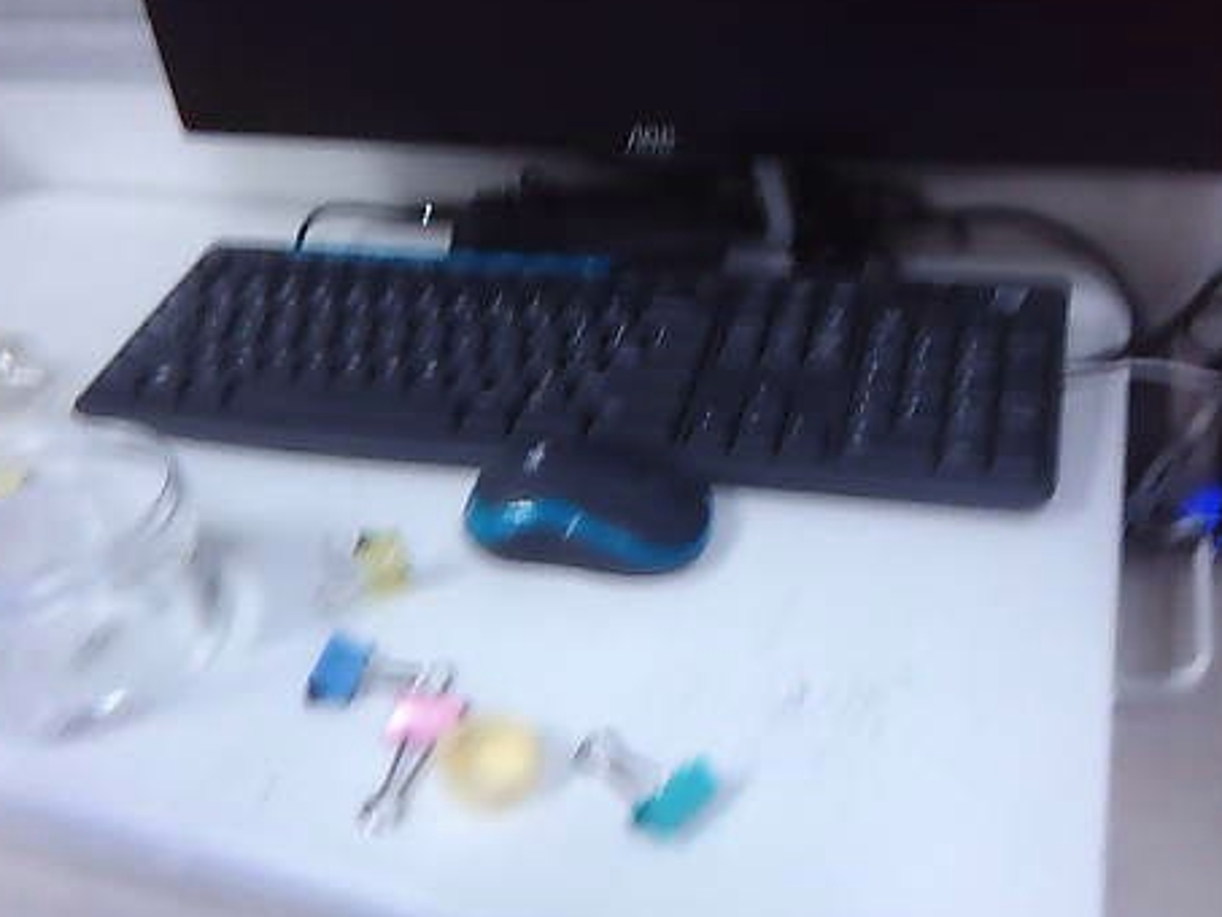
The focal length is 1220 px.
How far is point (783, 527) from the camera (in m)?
0.48
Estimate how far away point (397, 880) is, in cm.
37.0
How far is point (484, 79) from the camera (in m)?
0.59
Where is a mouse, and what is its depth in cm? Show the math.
Location: (605, 508)
Edges: (474, 489), (711, 523)
Apparent span = √((711 − 474)² + (523 − 489)²) = 239 px
True span ≈ 9.3 cm
Depth = focal length × true span / apparent span = 1220 × 9.3 / 239 = 47.5 cm
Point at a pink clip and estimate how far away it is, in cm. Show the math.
Location: (422, 718)
Edges: (389, 720), (457, 720)
Apparent span = 457 − 389 = 68 px
True span ≈ 2.3 cm
Depth = focal length × true span / apparent span = 1220 × 2.3 / 68 = 41.3 cm
